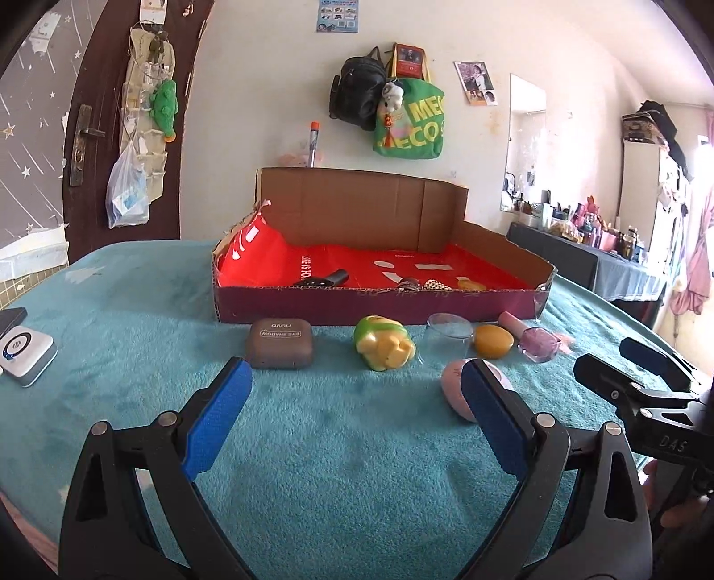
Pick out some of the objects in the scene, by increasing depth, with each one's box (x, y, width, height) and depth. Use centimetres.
pink oval object: [441, 359, 73, 64]; 16.3 cm
gold green pig figurine: [353, 315, 63, 56]; 17.7 cm
brown eye shadow case: [245, 319, 69, 50]; 18.0 cm
clear glass cup: [417, 313, 57, 58]; 18.6 cm
pink nail polish bottle: [498, 312, 63, 51]; 21.0 cm
cardboard box: [213, 168, 342, 158]; 44.3 cm
green plush toy: [150, 79, 28, 63]; 69.4 cm
black backpack: [329, 47, 58, 84]; 95.1 cm
green tote bag: [373, 55, 71, 104]; 103.8 cm

